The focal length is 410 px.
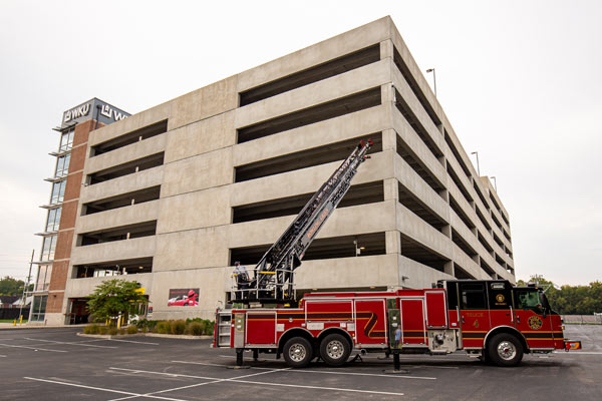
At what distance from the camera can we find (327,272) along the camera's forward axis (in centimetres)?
2659

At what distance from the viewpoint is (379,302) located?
13.8 m

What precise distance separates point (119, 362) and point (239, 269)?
5.59 meters

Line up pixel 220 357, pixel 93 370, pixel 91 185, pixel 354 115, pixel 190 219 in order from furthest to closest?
pixel 91 185
pixel 190 219
pixel 354 115
pixel 220 357
pixel 93 370

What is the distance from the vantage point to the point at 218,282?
3122 cm

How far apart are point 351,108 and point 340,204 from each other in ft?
24.3

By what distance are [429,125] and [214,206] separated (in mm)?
19708

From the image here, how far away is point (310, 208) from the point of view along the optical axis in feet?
62.0

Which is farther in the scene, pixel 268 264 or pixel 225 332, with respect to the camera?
pixel 268 264

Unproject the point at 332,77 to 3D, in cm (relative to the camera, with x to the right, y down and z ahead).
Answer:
(231, -899, 2975)

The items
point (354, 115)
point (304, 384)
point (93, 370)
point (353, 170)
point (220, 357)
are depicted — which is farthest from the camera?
point (354, 115)

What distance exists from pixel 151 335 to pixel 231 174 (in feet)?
43.7

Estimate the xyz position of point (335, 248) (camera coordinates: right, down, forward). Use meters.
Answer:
(2.86, 3.94, 33.62)

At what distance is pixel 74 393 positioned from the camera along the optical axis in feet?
30.6

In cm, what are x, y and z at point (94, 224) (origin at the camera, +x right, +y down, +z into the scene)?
(-2155, 246, 4253)

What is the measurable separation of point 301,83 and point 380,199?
452 inches

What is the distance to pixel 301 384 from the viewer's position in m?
10.4

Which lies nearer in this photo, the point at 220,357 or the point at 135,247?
the point at 220,357

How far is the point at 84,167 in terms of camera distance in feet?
152

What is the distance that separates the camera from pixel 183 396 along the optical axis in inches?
349

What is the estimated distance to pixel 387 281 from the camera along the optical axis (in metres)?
24.3

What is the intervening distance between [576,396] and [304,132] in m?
23.8
